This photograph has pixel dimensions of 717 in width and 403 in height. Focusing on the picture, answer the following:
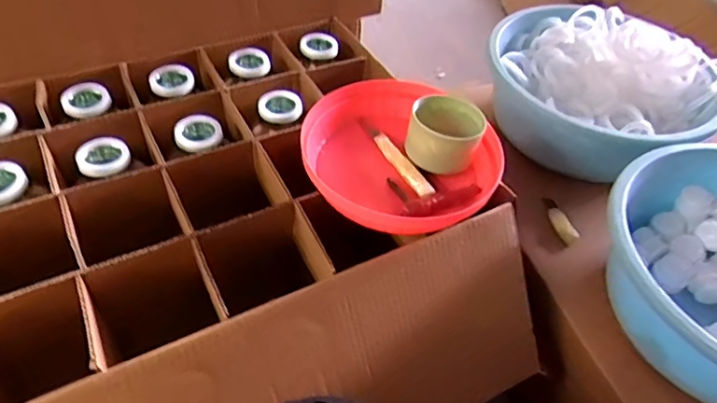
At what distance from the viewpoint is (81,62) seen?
2.536ft

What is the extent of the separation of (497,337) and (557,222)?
0.868ft

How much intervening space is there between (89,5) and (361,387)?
0.621 m

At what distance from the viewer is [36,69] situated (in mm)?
749

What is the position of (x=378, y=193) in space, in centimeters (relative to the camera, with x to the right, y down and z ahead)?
(2.4, -0.9, 63.8)

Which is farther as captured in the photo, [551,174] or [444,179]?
[551,174]

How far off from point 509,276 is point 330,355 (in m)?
0.263

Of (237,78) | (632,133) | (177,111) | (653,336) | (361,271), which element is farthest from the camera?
(632,133)

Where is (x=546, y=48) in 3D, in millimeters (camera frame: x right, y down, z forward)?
(383, -312, 1096)

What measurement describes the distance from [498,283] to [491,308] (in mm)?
34

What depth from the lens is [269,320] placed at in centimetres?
52.1

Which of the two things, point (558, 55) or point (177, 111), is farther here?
point (558, 55)

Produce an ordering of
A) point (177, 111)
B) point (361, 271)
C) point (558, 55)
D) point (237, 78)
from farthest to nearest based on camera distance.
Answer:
point (558, 55)
point (237, 78)
point (177, 111)
point (361, 271)

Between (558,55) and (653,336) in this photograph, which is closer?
(653,336)

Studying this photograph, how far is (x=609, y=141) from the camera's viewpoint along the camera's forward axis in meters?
0.895

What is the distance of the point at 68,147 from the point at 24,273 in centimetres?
16.5

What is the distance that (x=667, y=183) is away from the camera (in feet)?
2.988

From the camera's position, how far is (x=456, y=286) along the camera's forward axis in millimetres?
659

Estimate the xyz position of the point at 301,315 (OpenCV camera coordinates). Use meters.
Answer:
(-0.057, 0.114, 0.535)

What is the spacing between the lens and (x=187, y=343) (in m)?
0.496

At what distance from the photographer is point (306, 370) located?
0.548m

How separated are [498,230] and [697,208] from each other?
17.57 inches

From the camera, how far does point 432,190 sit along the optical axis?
63.5 centimetres
